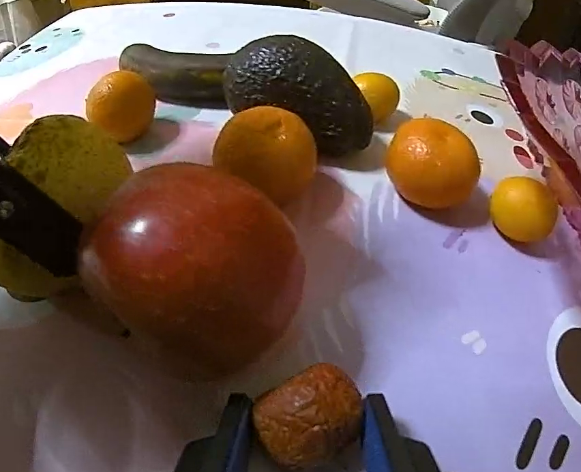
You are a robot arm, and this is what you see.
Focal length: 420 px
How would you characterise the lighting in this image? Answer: The scene is adequately lit, with soft shadows on the surface.
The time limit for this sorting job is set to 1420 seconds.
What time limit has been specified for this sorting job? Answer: 1420 seconds
Which is nearest the camera out of the point at pixel (195, 264) and pixel (350, 455)? Answer: The point at pixel (195, 264).
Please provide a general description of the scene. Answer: Various fruits and similar produce items, including several round orange ones, a dark bumpy avocado-like item and a smooth reddish one, rest on a pale surface with colourful printed patterns. A small wrinkled brownish item is positioned between the dark gripper fingers at the bottom of the view. Part of a pink or red object with a scalloped edge is visible on the right.
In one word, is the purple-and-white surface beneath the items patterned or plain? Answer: Patterned
Where along the depth axis is the wrinkled brown-red fruit at pixel (307, 424), counting from the camera? Answer: Approximately 0.101 m.
